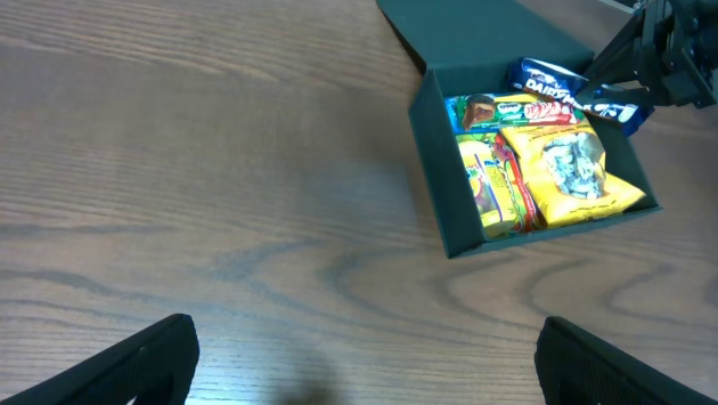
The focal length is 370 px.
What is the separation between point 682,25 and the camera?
0.28 m

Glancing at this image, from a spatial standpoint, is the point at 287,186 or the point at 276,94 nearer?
the point at 287,186

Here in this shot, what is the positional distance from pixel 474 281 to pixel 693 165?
35.6 cm

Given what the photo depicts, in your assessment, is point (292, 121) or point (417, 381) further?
point (292, 121)

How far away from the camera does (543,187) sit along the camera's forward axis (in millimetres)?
371

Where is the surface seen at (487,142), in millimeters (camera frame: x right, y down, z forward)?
(135, -64, 388)

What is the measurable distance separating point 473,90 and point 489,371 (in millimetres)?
298

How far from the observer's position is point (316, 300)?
0.36 meters

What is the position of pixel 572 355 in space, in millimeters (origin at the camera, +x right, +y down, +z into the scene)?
(46, 33, 78)

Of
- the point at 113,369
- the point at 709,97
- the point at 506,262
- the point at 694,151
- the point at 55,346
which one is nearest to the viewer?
the point at 113,369

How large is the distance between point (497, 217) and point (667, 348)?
25.1cm

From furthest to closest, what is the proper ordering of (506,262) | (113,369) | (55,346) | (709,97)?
(506,262)
(55,346)
(709,97)
(113,369)

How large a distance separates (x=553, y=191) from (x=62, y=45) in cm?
54.5

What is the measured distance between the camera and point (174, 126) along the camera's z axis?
0.39 m

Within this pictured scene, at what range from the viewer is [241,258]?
1.187 feet

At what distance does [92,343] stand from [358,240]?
0.834ft

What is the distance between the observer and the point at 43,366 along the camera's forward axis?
313 mm

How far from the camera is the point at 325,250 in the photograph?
1.233ft

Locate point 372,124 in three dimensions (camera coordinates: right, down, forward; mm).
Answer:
(15, -89, 428)

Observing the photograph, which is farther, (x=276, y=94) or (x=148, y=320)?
(x=276, y=94)

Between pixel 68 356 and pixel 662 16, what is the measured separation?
570 mm

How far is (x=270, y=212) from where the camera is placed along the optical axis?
380 mm

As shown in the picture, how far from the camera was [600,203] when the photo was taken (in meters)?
0.36
